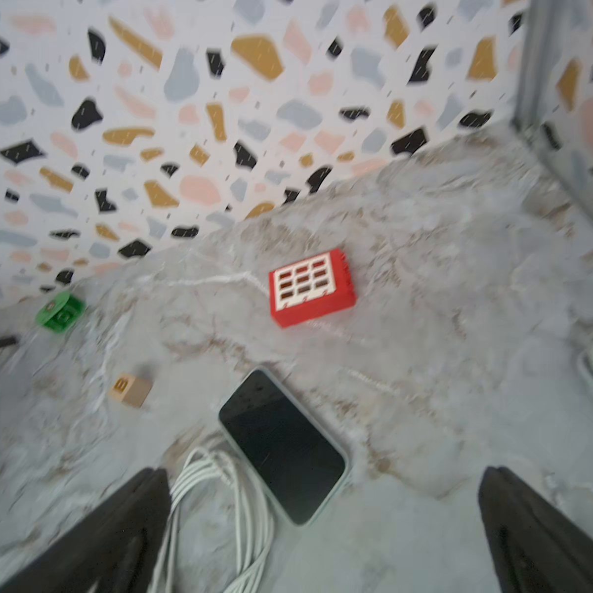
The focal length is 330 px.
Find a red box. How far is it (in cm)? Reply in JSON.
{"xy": [312, 293], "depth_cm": 38.7}
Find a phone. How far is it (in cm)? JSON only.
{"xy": [282, 441], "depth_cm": 33.3}
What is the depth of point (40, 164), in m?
0.46
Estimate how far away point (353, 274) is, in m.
0.42
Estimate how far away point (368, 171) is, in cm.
52.4
